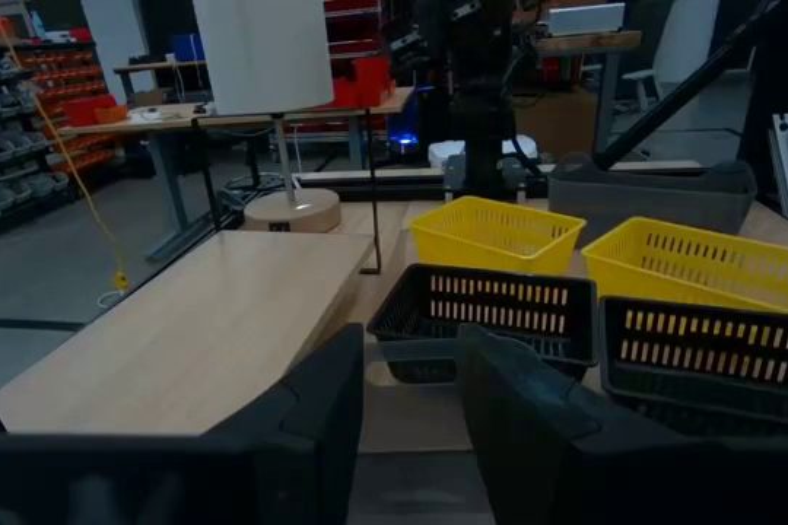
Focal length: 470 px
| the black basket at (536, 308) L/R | right |
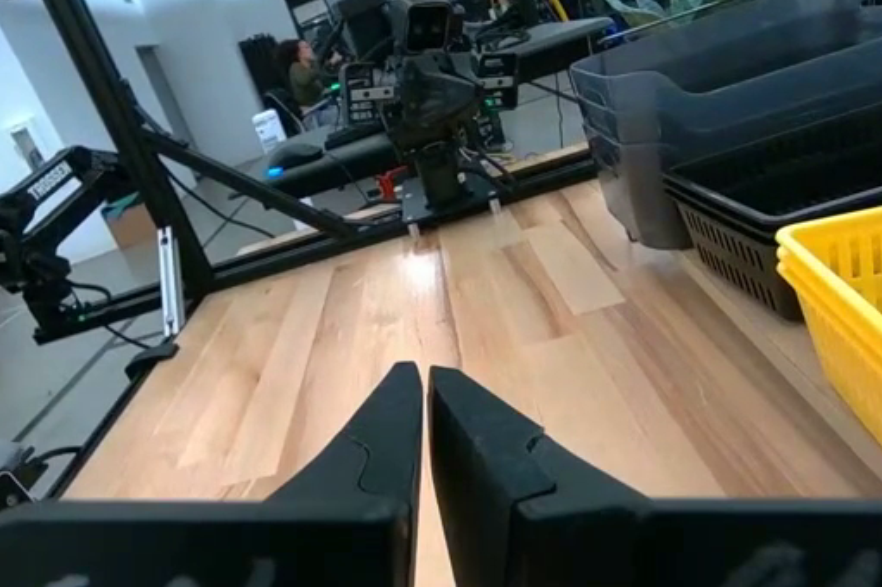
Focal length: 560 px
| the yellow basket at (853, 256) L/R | right |
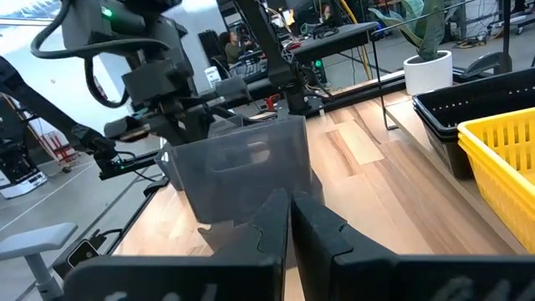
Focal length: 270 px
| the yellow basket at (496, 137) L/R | right |
